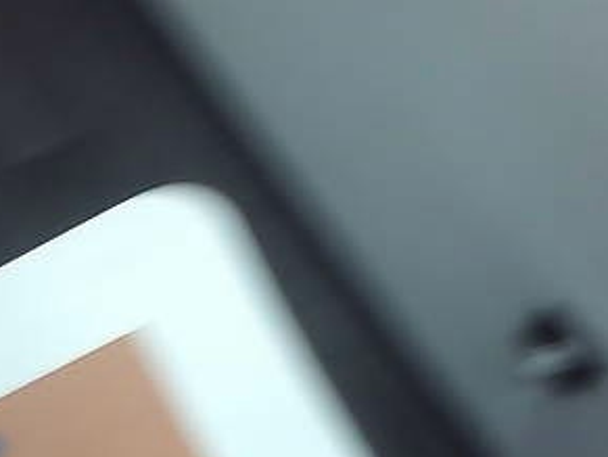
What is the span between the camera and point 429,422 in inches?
52.52

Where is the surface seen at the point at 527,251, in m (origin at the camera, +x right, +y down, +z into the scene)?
(0.231, 0.024, 0.984)

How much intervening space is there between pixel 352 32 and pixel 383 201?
23.8 cm

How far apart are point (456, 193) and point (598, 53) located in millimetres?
314

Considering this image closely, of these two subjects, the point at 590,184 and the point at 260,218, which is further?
the point at 260,218

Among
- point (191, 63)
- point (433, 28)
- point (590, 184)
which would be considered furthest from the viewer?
point (191, 63)

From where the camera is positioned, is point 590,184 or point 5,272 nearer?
point 5,272

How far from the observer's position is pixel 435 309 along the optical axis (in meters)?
1.239

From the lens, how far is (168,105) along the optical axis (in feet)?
5.133

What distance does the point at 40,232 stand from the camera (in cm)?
142.2

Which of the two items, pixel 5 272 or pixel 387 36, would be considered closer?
pixel 5 272

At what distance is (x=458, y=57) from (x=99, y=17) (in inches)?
35.73

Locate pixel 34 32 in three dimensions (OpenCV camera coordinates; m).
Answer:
(-0.459, -0.334, 1.625)

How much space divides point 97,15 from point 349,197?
641 millimetres

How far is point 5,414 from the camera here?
1.853ft

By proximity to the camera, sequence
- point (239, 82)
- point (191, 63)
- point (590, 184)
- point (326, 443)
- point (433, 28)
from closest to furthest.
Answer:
point (326, 443) → point (590, 184) → point (433, 28) → point (239, 82) → point (191, 63)

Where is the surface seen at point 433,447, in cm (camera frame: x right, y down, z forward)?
(18.0, 30.5, 131.7)

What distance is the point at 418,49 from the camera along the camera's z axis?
0.977 metres

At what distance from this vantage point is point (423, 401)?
134.8 centimetres

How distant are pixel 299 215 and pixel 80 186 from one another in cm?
34.3

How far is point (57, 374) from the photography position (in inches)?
22.86

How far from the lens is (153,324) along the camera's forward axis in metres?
0.606

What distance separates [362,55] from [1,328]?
610 millimetres
